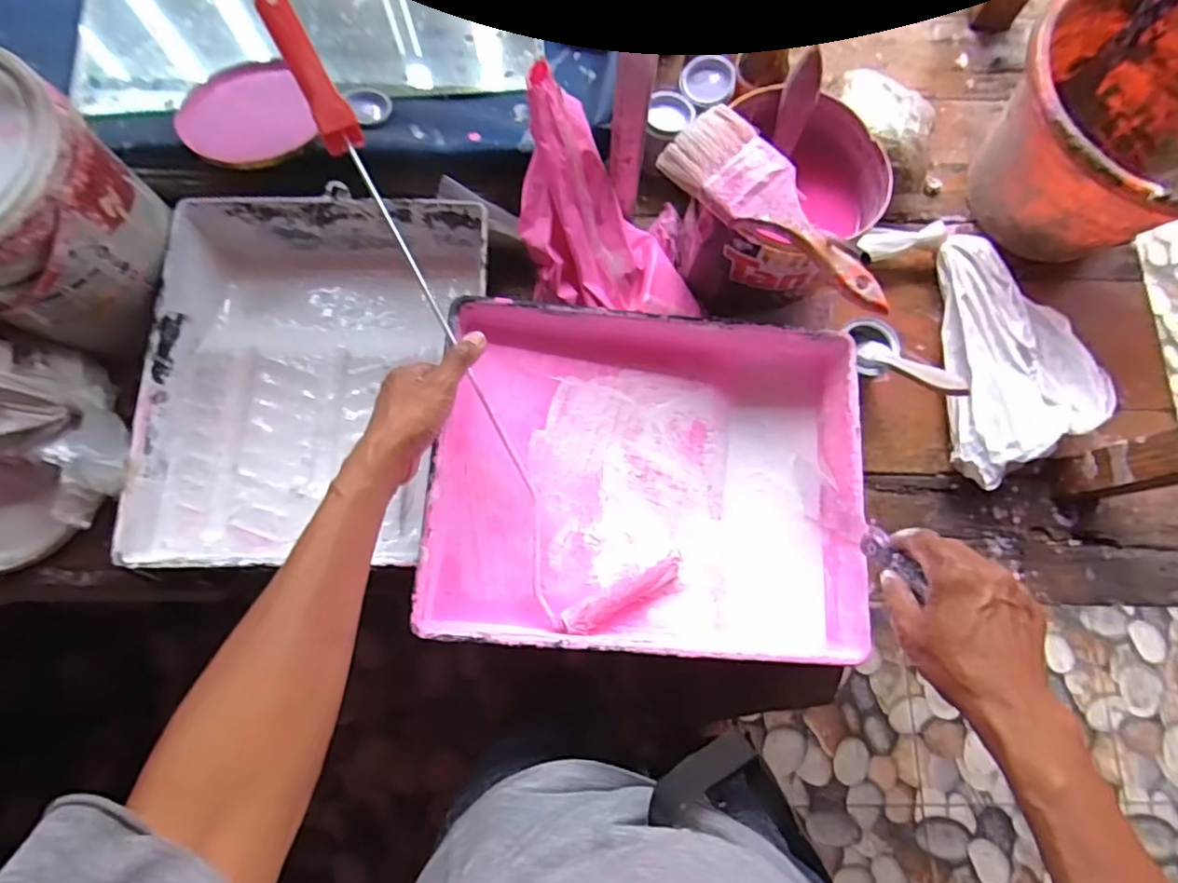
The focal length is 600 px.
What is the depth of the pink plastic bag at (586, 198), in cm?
55.0
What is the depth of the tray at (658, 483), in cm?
51.7
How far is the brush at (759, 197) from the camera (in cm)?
45.4
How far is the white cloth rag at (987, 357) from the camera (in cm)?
57.7
